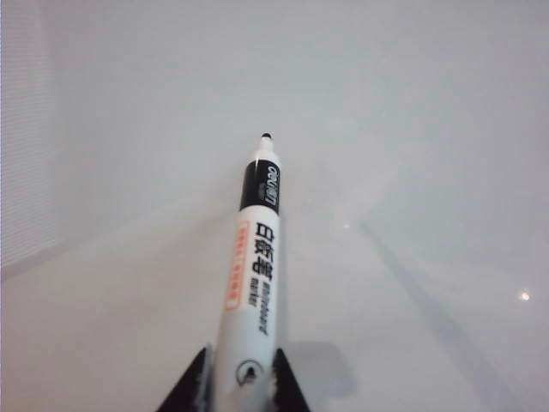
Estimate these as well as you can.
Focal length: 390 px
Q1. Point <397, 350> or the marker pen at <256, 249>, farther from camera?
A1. point <397, 350>

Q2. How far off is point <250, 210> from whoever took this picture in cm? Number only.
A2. 13.2

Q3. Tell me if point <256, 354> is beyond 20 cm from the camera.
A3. no

